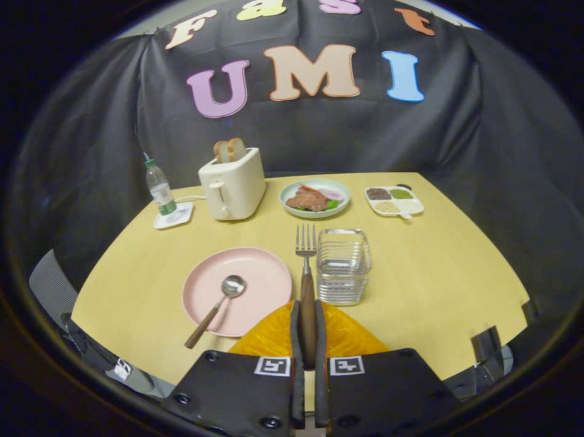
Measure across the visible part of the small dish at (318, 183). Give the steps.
Actual size ≈ 20.5 cm
Edges: (279, 198), (349, 198)
Size in pixels = 349 − 279 = 70 px
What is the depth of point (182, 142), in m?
0.709
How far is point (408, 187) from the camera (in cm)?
64.7
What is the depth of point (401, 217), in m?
0.504
